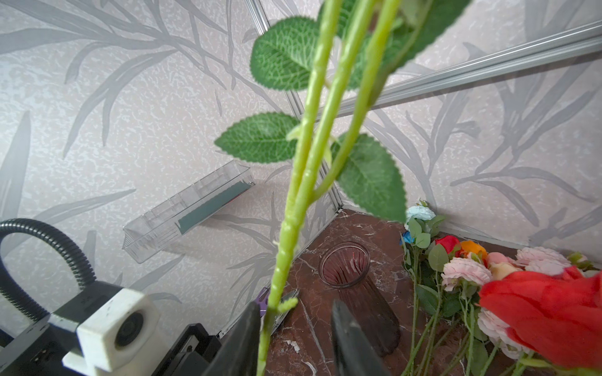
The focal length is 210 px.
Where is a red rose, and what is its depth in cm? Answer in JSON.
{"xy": [450, 240], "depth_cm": 45.5}
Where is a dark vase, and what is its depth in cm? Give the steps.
Position in the image: (345, 261)
Edges: (332, 248), (399, 339)
Apparent size = sqrt((399 - 332)^2 + (339 - 248)^2) = 113 px
Actual size ≈ 22.0 cm
Distance = focal length * actual size / apparent size = 210 * 22.0 / 113 = 40.9 cm
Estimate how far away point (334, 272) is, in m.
0.414
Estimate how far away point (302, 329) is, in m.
0.552
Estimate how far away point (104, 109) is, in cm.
52.6
